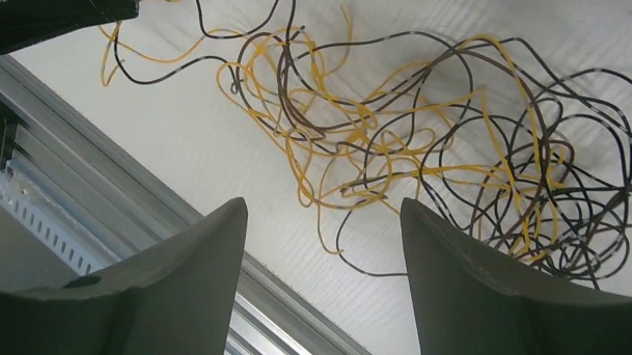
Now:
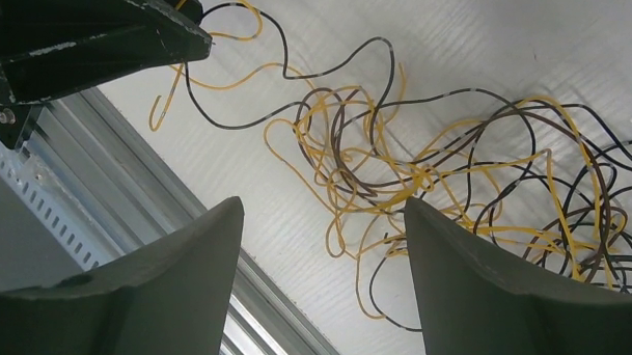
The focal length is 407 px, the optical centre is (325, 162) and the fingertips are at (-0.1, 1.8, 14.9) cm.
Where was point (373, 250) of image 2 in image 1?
[331, 195]
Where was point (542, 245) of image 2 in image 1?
[495, 184]
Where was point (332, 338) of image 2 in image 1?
[308, 294]
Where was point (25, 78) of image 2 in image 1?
out of view
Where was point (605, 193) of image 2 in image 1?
[543, 127]
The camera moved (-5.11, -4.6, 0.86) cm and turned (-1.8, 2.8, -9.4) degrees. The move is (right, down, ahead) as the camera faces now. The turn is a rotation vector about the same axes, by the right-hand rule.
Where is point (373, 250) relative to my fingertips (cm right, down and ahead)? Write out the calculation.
Match in image 1: (331, 195)
Lens distortion: small
With the camera's turn undone = (331, 195) rotated by (1.8, -2.8, 9.4) degrees = (307, 181)
Parallax in y = 181 − 250 = -69 px
Pixels from centre = 181 − 162 = 19 px
Depth = (focal length × move down − pixels from centre × move ahead) / parallax = (407 × (-4.6) − 19 × 0.86) / (-69) = (-1872.2 − 16.34) / (-69) = -1888.54 / (-69) = 27.4 cm
Right of the camera = (x − centre x) × depth / focal length = (373 − 325) × 27.4 / 407 = 3.2 cm
Down from the camera = (y − centre y) × depth / focal length = (250 − 162) × 27.4 / 407 = 5.9 cm
Offset = (right, down, depth) − fingertips = (3.2, 5.9, 27.4) − (-0.1, 1.8, 14.9) = (3.3, 4.1, 12.5) cm
Between the fingers? no
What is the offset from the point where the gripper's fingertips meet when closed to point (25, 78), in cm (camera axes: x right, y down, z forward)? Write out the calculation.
Match in image 1: out of view, so can't triangulate
Depth ≈ 14.1 cm
Right of the camera ≈ -10.6 cm
Down from the camera ≈ -3.0 cm
Offset = (right, down, depth) − fingertips = (-10.6, -3.0, 14.1) − (-0.1, 1.8, 14.9) = (-10.5, -4.8, -0.8) cm
Between the fingers? no
